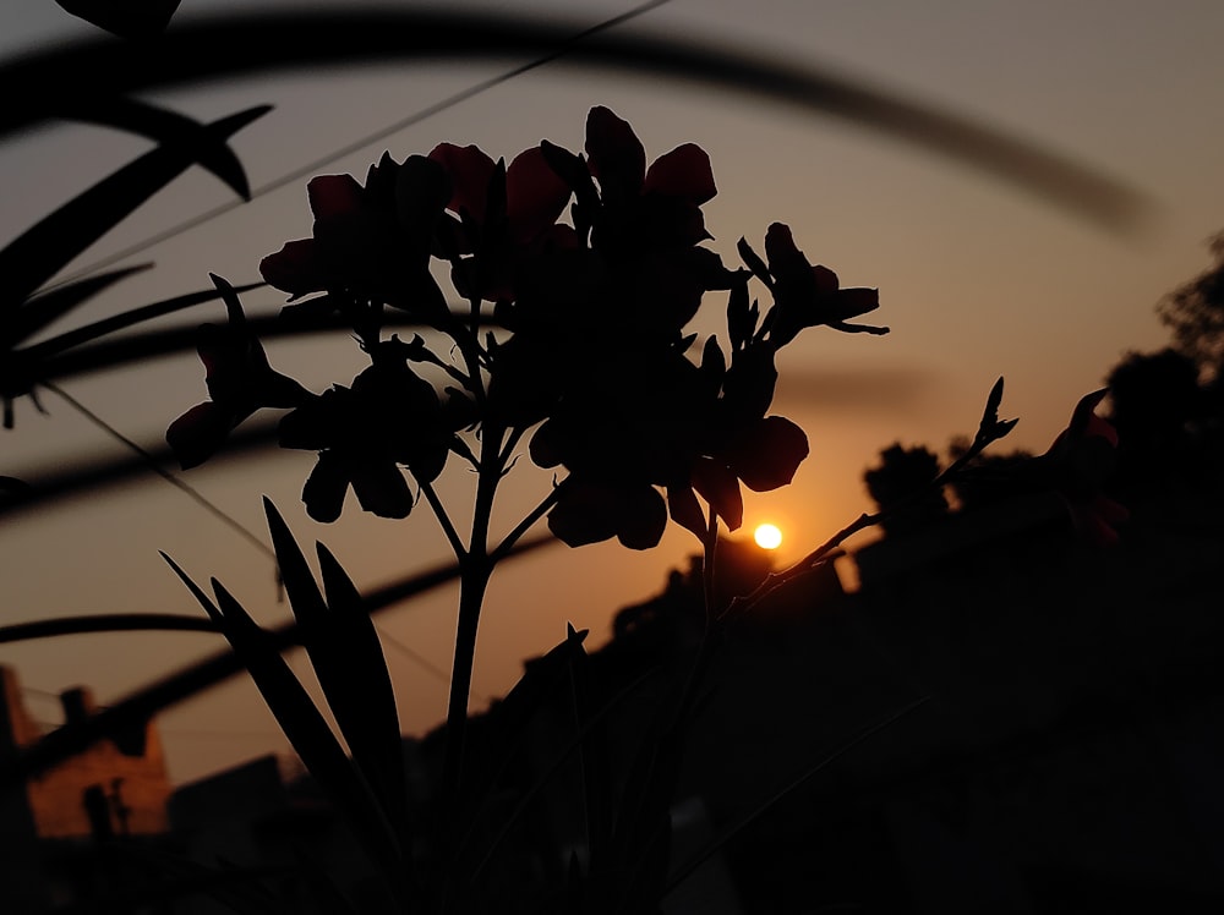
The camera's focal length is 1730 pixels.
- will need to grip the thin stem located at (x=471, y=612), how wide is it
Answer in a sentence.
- The span of the thin stem located at (x=471, y=612) from edge to edge is 0.5 centimetres.
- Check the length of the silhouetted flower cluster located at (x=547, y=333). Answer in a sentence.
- Measured along its longest side, the silhouetted flower cluster located at (x=547, y=333) is about 17.0 centimetres.
